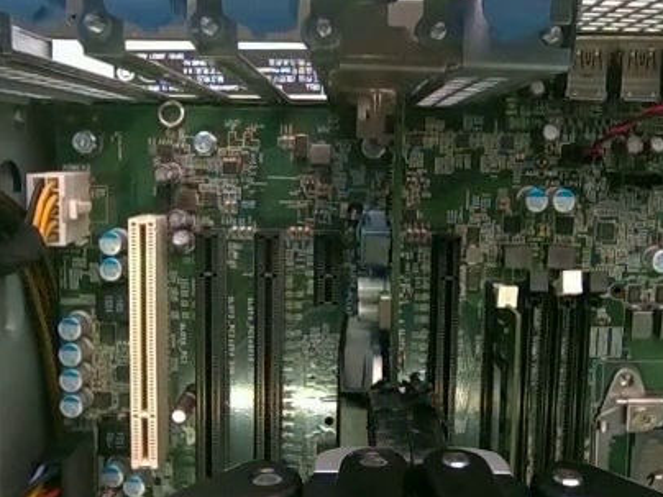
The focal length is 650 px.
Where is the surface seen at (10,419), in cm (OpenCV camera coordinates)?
(-10.4, 5.5, 21.8)

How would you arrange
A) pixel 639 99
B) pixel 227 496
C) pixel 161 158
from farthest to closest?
pixel 161 158, pixel 639 99, pixel 227 496

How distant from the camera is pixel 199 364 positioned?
0.234 meters

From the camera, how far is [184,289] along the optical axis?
0.231 meters

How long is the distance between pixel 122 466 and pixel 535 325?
0.154 m

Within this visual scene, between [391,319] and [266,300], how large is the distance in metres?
0.071

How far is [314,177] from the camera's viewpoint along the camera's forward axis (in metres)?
0.225

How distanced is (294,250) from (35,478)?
11.0cm

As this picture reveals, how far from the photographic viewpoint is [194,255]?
0.752 ft

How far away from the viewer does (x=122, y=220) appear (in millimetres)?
228

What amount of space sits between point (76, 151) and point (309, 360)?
0.109m

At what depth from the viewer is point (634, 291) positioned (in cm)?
22.5

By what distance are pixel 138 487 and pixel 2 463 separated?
45 millimetres

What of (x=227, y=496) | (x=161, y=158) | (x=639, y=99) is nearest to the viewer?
(x=227, y=496)

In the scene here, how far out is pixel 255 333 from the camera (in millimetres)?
233

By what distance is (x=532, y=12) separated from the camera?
0.101m

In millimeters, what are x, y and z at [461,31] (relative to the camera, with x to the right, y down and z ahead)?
(23, -39, 113)

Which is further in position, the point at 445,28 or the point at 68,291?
the point at 68,291

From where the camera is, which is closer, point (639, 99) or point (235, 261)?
point (639, 99)

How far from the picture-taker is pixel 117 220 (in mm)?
228

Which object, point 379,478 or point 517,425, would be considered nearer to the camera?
point 379,478

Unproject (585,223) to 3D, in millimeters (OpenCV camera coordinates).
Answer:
(90, -9, 224)

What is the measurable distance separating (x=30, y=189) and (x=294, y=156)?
0.084m
